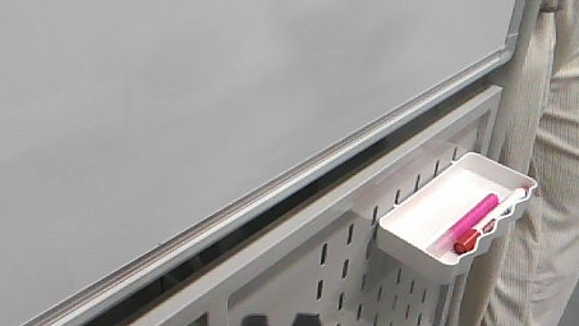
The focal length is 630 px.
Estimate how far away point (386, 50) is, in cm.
48.6
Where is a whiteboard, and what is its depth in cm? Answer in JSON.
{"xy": [96, 69], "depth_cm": 28.3}
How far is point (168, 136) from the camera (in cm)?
33.2
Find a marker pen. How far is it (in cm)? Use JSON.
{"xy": [468, 238], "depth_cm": 62.4}
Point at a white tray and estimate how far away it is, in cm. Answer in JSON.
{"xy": [412, 235], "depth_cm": 62.2}
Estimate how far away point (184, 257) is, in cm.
37.2
